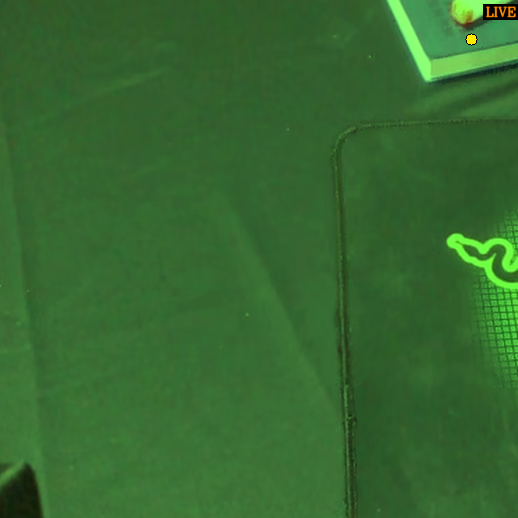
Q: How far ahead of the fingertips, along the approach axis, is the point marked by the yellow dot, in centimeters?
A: 40 cm.
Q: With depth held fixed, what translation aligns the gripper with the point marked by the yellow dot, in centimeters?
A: Right 6 cm, then up 2 cm.
